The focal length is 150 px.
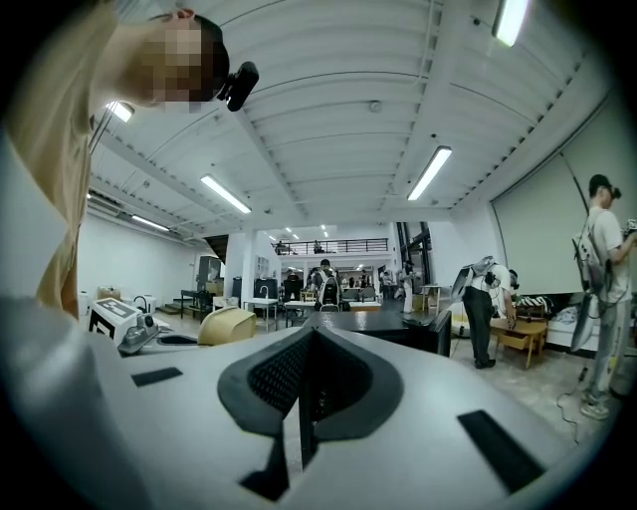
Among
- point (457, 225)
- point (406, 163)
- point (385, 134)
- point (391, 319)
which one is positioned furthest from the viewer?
point (457, 225)

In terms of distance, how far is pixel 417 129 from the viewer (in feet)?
4.137

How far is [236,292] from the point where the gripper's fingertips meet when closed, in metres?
4.318

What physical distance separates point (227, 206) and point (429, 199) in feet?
14.959

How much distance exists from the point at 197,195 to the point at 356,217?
3589mm

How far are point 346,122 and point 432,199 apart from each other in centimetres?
252.7

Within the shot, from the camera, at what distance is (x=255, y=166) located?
2.021 m

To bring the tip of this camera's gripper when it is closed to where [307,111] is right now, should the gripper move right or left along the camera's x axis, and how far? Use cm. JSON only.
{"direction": "left", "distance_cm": 10.9}

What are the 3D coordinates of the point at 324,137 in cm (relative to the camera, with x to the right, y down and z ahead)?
(8.3, -138.0, 158.4)

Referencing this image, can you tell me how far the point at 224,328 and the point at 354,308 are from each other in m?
2.806

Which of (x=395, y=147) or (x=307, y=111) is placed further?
(x=395, y=147)

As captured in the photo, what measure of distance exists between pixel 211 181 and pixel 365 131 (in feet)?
7.222

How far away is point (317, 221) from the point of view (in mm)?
3628

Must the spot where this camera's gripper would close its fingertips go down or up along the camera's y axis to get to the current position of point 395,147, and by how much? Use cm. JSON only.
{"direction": "up", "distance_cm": 142.4}

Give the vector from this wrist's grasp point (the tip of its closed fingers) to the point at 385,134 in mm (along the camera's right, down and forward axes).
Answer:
(827, -1461, 1361)

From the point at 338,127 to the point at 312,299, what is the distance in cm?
327.0

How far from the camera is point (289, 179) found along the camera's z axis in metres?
2.377

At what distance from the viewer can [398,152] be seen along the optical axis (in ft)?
5.636

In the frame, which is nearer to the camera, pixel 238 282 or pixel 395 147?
pixel 395 147

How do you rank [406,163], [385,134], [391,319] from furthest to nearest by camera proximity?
[406,163] → [385,134] → [391,319]

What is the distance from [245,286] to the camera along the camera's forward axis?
343.3cm

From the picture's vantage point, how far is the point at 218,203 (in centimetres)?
295.0

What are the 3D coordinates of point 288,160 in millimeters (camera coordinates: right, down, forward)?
(-432, -1295, 1955)

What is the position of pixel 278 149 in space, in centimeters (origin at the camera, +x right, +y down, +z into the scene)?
(-53.1, -134.1, 174.4)

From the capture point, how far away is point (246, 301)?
10.769 feet

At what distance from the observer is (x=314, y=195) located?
286.9 centimetres

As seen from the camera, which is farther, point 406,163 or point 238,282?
point 238,282
